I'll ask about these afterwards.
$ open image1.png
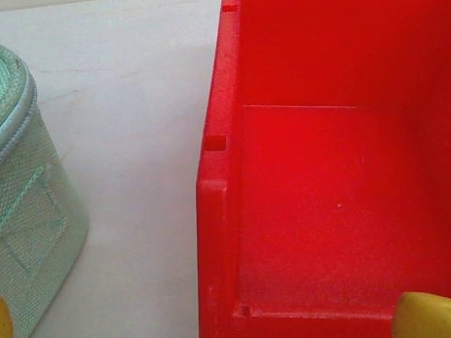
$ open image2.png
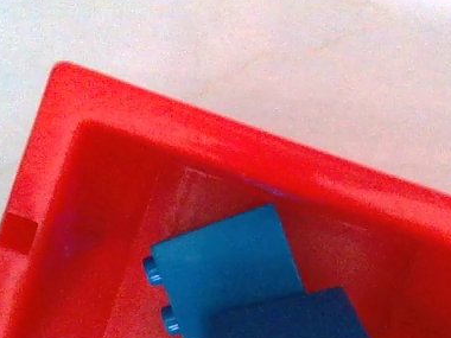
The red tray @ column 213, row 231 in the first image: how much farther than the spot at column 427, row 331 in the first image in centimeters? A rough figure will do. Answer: How much farther the red tray @ column 213, row 231 in the first image is than the spot at column 427, row 331 in the first image from the camera: 3 cm.
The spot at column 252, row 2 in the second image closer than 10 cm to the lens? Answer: No.
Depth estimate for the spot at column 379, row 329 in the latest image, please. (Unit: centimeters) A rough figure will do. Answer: From where the picture was taken, the spot at column 379, row 329 in the latest image is about 16 cm away.
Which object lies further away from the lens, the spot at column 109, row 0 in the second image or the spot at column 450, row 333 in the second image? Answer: Comparing how far the spot at column 109, row 0 in the second image and the spot at column 450, row 333 in the second image are from the camera, the farther is the spot at column 109, row 0 in the second image.
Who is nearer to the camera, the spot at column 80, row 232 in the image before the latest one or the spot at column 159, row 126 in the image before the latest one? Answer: From the camera's viewpoint, the closer of the spot at column 80, row 232 in the image before the latest one and the spot at column 159, row 126 in the image before the latest one is the spot at column 80, row 232 in the image before the latest one.
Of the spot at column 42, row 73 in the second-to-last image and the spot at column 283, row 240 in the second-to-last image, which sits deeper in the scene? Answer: Between the spot at column 42, row 73 in the second-to-last image and the spot at column 283, row 240 in the second-to-last image, the more distant from the lens is the spot at column 42, row 73 in the second-to-last image.
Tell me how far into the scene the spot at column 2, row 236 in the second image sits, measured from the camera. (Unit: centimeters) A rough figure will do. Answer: The camera sees the spot at column 2, row 236 in the second image at a depth of 9 cm.
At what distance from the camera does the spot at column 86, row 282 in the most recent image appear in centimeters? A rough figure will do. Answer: The camera sees the spot at column 86, row 282 in the most recent image at a depth of 13 cm.
